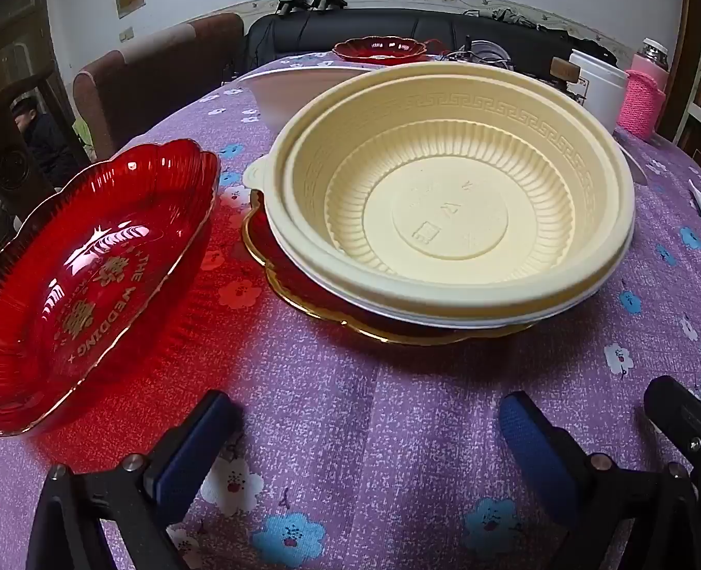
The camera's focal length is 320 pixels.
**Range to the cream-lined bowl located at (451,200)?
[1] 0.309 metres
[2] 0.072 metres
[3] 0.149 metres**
[3]

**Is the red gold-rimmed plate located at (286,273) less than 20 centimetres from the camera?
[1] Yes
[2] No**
[1]

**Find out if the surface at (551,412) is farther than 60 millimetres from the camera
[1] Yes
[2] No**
[1]

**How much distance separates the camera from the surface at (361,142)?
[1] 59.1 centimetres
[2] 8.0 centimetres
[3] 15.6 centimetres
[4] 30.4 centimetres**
[3]

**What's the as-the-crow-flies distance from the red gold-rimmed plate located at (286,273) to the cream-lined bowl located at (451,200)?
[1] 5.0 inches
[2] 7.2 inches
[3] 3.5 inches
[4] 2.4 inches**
[3]

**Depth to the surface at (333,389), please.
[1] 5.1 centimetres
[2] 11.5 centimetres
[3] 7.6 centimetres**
[2]

